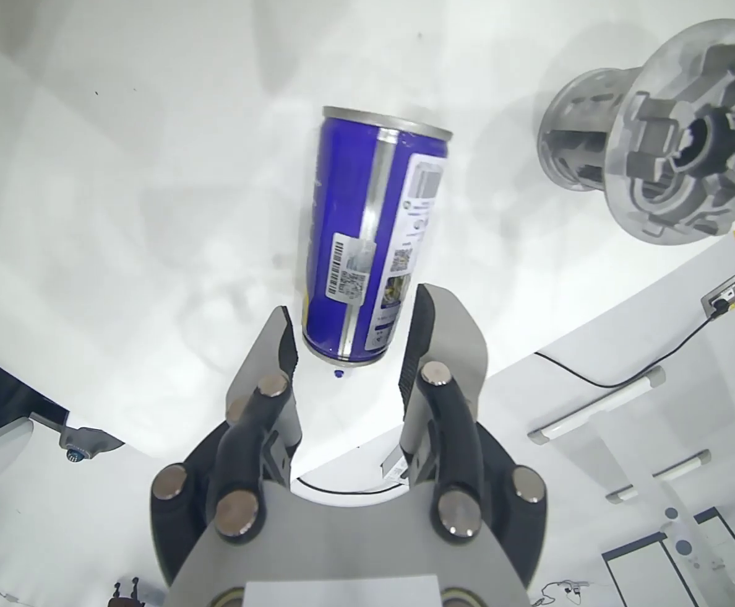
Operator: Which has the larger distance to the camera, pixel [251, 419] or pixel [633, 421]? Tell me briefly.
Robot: Farther: pixel [633, 421]
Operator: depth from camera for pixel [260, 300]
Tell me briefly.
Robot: I'd say 16.6 cm.
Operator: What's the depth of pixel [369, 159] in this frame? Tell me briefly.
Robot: Estimated at 8.7 cm.
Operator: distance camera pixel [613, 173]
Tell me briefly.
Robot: 7.8 cm from the camera.
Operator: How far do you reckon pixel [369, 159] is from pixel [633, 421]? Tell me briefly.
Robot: Somewhere around 149.2 cm.
